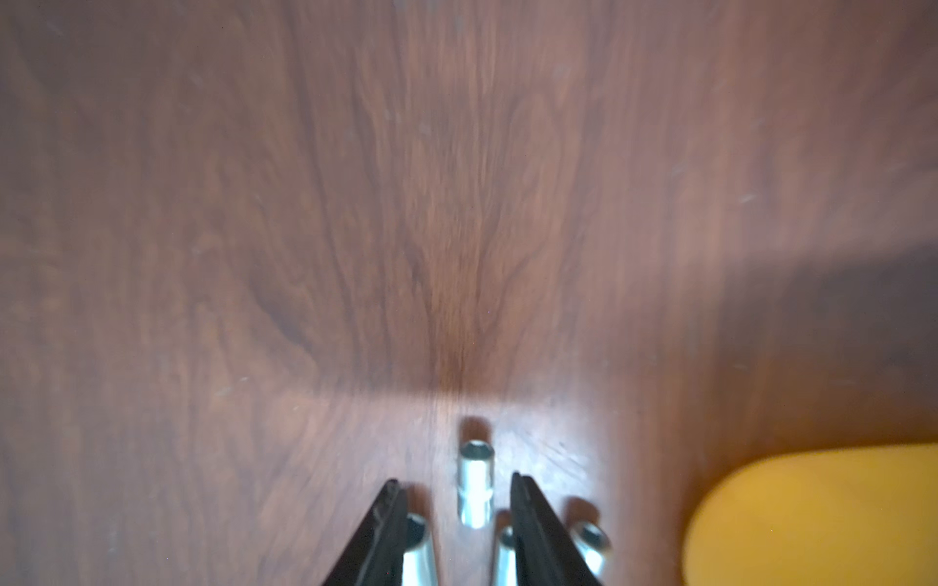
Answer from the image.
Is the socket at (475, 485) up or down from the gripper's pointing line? down
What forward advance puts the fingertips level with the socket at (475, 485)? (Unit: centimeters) approx. 2.0 cm
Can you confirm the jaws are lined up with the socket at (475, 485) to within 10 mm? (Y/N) N
